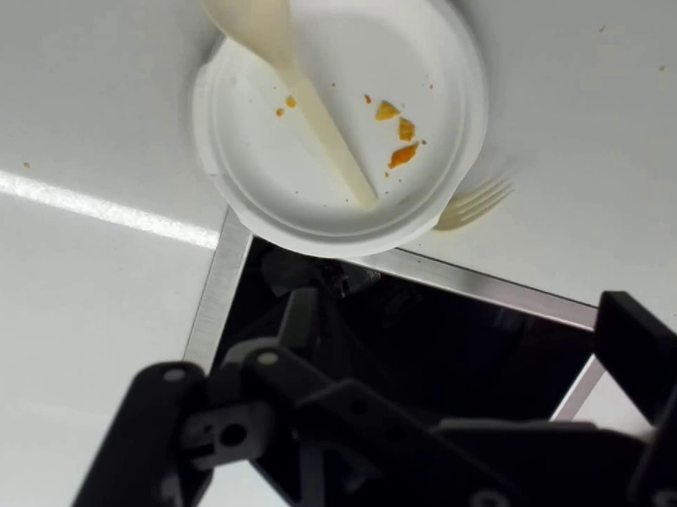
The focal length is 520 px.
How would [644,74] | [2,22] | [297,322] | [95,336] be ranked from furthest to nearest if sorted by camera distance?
1. [95,336]
2. [644,74]
3. [2,22]
4. [297,322]

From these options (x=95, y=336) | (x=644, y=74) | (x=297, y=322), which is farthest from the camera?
(x=95, y=336)

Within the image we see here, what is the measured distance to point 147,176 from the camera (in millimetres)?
277

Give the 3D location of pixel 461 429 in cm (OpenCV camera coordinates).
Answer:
(2.3, 3.3, 9.5)

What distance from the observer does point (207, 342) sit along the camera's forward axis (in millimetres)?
325

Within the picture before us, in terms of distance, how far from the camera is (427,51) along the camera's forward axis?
26.3 cm

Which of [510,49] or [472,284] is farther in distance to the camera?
[472,284]

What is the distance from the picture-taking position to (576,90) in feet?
0.918

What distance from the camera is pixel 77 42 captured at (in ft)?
0.811

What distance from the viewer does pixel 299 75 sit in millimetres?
261

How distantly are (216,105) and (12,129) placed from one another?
3.99 inches

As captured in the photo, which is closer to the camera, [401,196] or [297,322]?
[297,322]

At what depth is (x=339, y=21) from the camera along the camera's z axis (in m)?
0.254

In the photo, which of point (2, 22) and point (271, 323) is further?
point (271, 323)

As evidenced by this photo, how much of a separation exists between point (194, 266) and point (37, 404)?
0.141 meters

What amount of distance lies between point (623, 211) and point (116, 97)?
295 mm

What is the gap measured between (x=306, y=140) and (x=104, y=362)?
0.610 feet

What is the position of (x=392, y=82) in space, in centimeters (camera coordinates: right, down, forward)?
(2.8, -8.9, 26.9)

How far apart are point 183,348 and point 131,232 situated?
0.267ft

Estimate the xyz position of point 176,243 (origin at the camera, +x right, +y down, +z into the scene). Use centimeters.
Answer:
(-9.1, -0.6, 29.5)

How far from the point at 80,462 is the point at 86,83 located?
250mm

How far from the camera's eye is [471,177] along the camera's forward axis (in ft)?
0.972

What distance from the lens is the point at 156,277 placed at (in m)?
0.303
